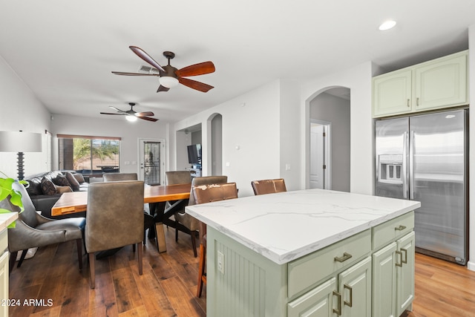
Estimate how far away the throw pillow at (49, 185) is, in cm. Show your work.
Opposite edges: (45, 177), (45, 195)
Real size ≈ 26.8 cm
Size in the image = 195 - 177 = 18 px
Focal length ≈ 220 px
Depth = focal length × real size / size in the image = 220 × 26.8 / 18 = 327.6 cm
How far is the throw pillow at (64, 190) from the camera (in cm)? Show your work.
Opposite edges: (56, 189), (72, 190)
Real size ≈ 28.6 cm
Size in the image = √((72 - 56)² + (190 - 189)²) = 16 px
Depth = focal length × real size / size in the image = 220 × 28.6 / 16 = 393.2 cm
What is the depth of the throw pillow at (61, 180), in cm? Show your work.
Opposite edges: (52, 180), (69, 183)
Real size ≈ 36.0 cm
Size in the image = √((69 - 52)² + (183 - 180)²) = 17 px
Depth = focal length × real size / size in the image = 220 × 36.0 / 17 = 465.9 cm
